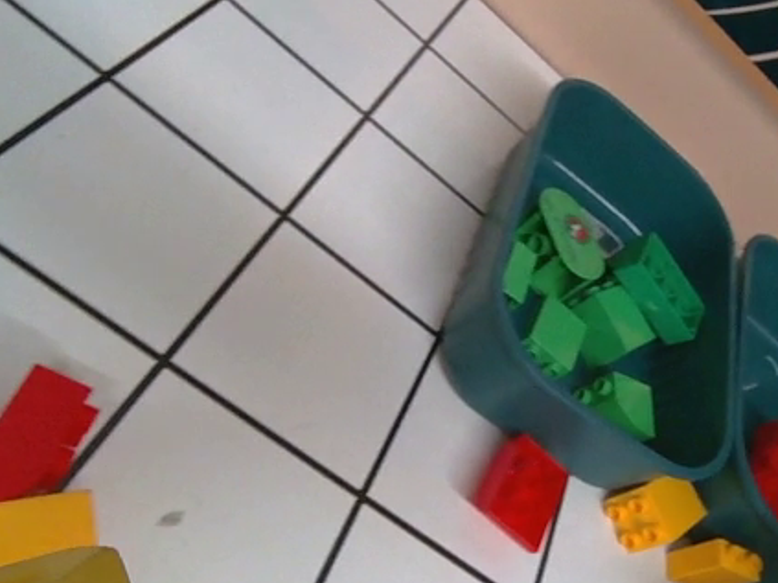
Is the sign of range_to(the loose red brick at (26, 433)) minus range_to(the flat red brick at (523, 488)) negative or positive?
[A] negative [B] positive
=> [A] negative
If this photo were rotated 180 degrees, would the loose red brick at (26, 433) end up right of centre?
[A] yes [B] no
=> [A] yes
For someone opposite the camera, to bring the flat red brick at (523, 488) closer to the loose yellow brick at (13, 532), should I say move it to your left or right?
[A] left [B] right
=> [B] right
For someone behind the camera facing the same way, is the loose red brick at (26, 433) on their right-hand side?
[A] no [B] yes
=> [A] no
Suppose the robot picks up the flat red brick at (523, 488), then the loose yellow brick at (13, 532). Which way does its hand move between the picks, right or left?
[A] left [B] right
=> [A] left
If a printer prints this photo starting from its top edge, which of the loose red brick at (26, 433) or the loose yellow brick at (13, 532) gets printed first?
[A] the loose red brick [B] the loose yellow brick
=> [A] the loose red brick
